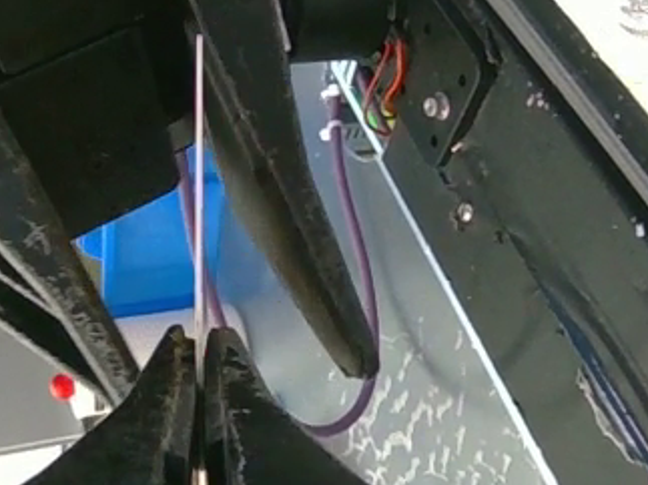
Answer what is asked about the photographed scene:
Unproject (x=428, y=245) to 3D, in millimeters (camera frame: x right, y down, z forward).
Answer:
(55, 2, 485)

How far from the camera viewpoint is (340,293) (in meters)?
0.170

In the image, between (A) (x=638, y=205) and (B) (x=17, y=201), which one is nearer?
(B) (x=17, y=201)

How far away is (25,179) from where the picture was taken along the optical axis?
157 mm

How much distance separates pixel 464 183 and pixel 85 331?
30.7 centimetres

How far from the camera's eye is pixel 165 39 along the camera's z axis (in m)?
0.185

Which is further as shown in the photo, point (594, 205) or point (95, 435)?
point (594, 205)

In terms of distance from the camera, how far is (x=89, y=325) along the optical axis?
0.520 feet

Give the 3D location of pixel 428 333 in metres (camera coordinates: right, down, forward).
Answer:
(0.056, 0.051, 0.497)

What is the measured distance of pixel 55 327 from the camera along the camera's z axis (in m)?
0.191

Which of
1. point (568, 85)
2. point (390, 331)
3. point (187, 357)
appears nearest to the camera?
point (187, 357)

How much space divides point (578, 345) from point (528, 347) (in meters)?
0.034

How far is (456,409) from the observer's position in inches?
18.78

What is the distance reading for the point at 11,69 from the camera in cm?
17.2

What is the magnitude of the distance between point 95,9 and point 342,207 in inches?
15.88

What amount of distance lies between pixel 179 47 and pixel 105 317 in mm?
63

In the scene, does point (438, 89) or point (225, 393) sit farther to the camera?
point (438, 89)

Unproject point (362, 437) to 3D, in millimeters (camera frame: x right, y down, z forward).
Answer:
(24, 131, 594)

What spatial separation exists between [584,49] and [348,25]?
0.139 meters

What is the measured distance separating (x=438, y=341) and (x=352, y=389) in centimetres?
13.0

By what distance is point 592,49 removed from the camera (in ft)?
1.169

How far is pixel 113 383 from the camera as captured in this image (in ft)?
0.530

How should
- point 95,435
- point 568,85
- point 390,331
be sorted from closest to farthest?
point 95,435 < point 568,85 < point 390,331
